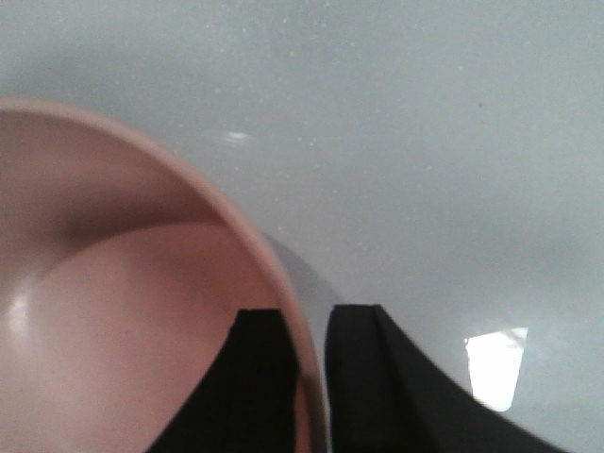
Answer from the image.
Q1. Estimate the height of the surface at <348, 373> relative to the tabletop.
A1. 58 millimetres

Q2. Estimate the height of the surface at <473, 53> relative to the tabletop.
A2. 0 millimetres

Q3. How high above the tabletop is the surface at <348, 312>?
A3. 34 millimetres

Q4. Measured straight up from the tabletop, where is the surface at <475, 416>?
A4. 74 millimetres

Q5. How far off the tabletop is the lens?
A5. 145 millimetres

